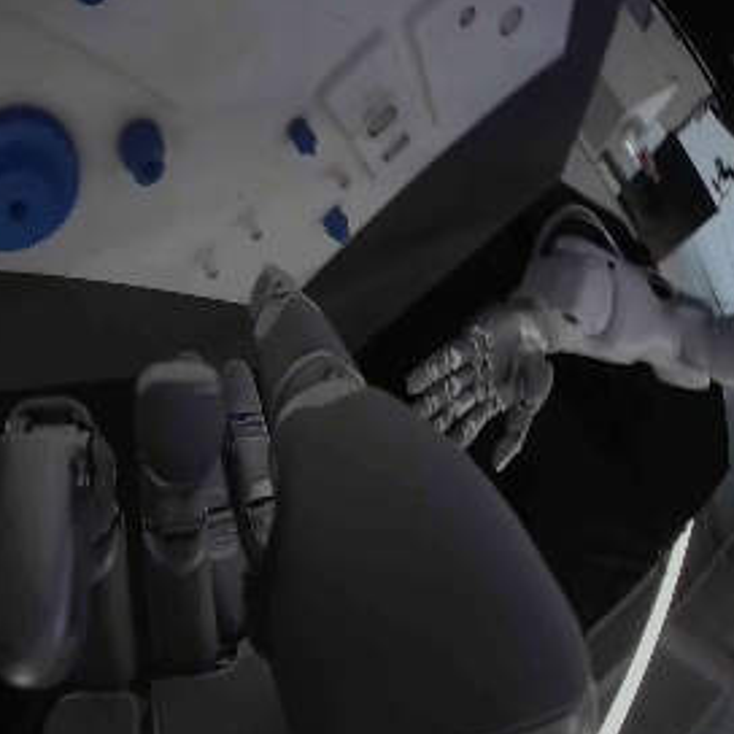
Compute the norm of the vector from the spot at (x=292, y=90) to the spot at (x=136, y=147).
a) 0.093 m b) 0.339 m c) 0.645 m d) 0.178 m

a)

Is the spot at (x=174, y=195) more in the foreground than the spot at (x=592, y=497)?
a) No b) Yes

b)

How far is the spot at (x=136, y=147) from me, looking through this camera?
a) 0.140 m b) 0.087 m

a)

which one is more distant the spot at (x=524, y=41) or the spot at (x=292, y=90)
a) the spot at (x=292, y=90) b) the spot at (x=524, y=41)

b)

In this image, which is closer: the spot at (x=333, y=31) or the spot at (x=152, y=230)?
a) the spot at (x=152, y=230) b) the spot at (x=333, y=31)

b)

need distance the spot at (x=524, y=41) to the spot at (x=592, y=497)
a) 2.196 m b) 1.141 m c) 0.308 m d) 0.593 m

b)

